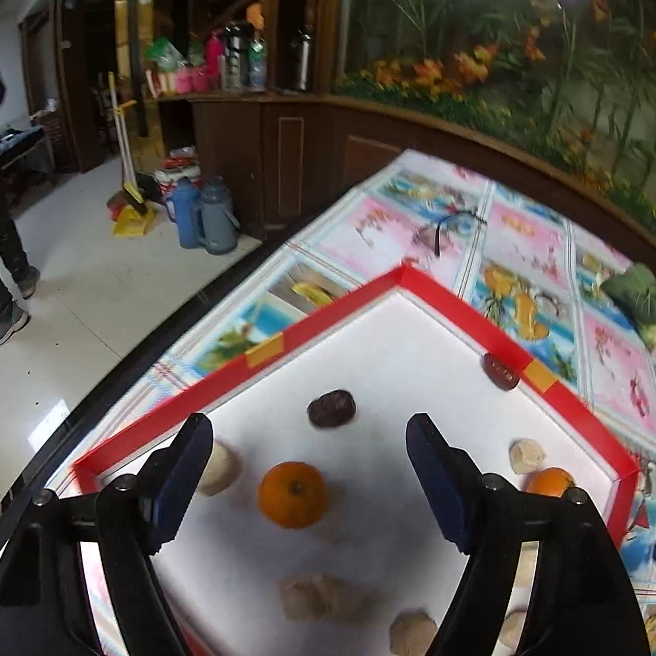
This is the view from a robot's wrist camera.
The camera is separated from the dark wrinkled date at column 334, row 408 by 0.17 m.
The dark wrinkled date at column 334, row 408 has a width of 0.03 m.
